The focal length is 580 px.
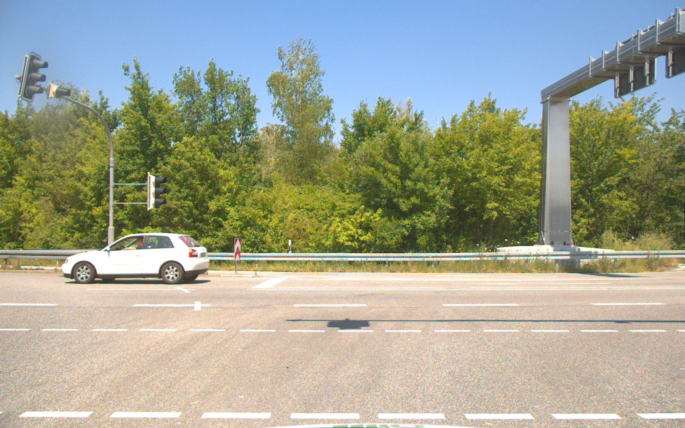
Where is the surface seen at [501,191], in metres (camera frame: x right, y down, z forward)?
(7.55, -0.90, 28.36)

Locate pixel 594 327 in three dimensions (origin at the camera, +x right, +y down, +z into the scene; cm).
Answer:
(359, 162, 839)

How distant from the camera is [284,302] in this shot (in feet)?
37.5

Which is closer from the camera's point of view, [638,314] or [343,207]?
[638,314]

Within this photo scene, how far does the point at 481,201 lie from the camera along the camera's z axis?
27.8 meters

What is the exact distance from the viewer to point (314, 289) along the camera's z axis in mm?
14574

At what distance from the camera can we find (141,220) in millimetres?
29772

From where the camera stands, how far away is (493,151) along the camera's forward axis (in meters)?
26.3

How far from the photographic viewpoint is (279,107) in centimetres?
3733

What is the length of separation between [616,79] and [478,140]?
22.4 feet

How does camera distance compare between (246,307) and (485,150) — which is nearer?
(246,307)

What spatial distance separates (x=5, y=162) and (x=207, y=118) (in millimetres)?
15636

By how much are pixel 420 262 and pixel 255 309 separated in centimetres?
1516

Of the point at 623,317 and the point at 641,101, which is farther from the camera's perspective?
the point at 641,101

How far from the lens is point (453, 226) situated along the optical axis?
3190 cm

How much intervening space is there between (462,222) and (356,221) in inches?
237

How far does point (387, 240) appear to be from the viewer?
26399mm

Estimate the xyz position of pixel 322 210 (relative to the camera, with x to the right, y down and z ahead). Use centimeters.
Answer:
(-128, 0, 2879)

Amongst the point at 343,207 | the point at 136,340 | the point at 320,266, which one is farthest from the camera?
the point at 343,207

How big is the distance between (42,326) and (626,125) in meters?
31.1

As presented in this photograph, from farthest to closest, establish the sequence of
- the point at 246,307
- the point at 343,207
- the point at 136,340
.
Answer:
the point at 343,207
the point at 246,307
the point at 136,340

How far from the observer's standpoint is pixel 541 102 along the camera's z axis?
2746cm

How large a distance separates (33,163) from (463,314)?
3618 centimetres
